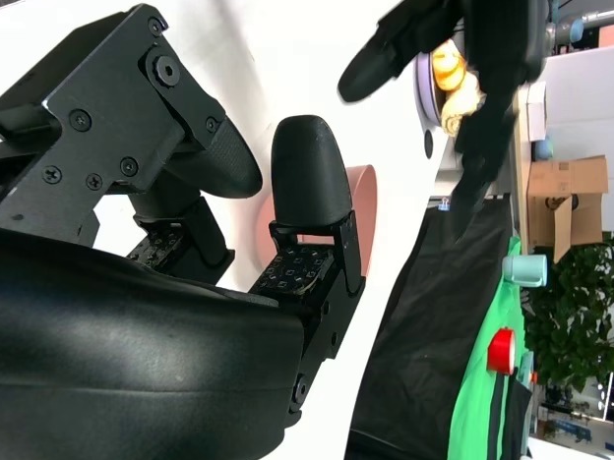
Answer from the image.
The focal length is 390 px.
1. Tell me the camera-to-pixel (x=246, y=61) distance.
Roughly 0.34 metres.
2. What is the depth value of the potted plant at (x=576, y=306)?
Depth: 3.17 metres.
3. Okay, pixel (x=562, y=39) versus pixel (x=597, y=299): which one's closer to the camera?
That's pixel (x=562, y=39).
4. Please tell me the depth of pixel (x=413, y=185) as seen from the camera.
About 0.73 metres.
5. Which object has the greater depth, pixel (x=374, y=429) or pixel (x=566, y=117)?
pixel (x=566, y=117)
